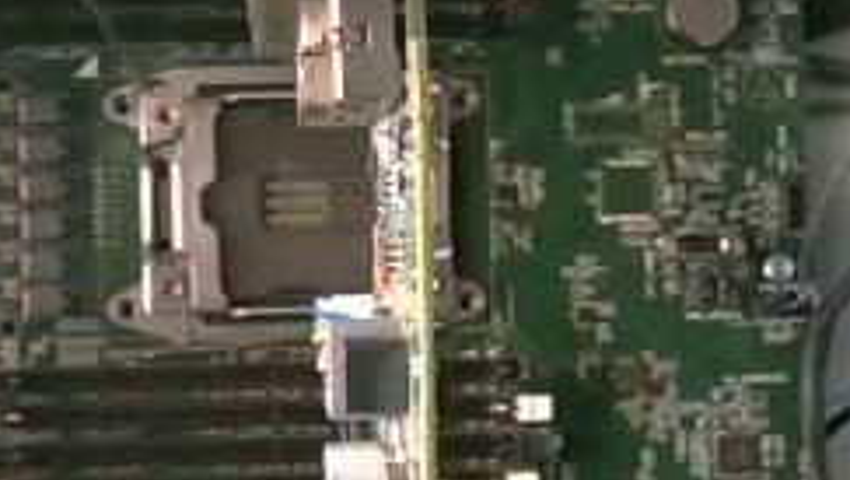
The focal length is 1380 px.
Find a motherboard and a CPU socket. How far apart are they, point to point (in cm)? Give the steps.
Motherboard: at (19, 394), depth ≈ 37.2 cm
CPU socket: at (260, 208), depth ≈ 37.6 cm
Offset across the image ≈ 8.2 cm
Depth offset = 37.6 - 37.2 = 0.4 cm
Straight-line distance = √(offset across the image² + depth offset²) = √(8.2² + 0.4²) = 8.2 cm
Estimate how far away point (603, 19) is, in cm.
38.2
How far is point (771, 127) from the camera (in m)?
0.38
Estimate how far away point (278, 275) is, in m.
0.38
